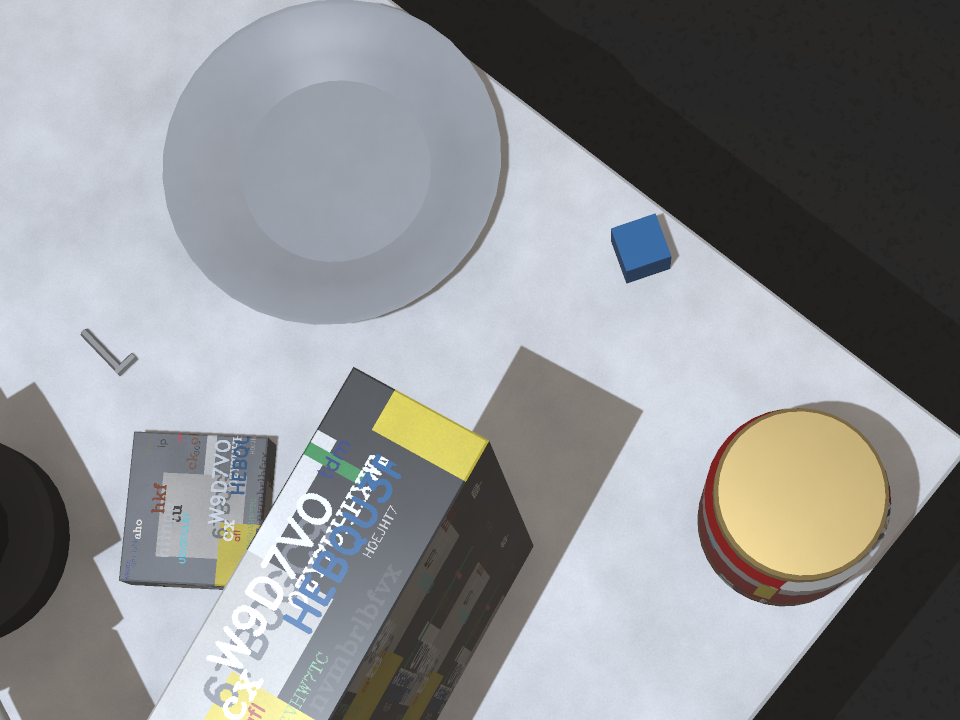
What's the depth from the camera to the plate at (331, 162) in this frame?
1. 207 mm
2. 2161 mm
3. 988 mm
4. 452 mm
3

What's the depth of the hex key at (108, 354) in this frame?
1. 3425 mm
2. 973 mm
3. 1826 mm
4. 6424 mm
2

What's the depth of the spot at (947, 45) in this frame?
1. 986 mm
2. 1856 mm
2

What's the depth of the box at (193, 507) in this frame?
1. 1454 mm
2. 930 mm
2

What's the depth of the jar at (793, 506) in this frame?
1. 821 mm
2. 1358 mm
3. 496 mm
1

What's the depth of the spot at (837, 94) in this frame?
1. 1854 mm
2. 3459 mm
1

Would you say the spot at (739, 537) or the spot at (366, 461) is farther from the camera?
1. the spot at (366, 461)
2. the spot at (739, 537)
2

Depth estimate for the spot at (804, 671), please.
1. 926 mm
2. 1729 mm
2

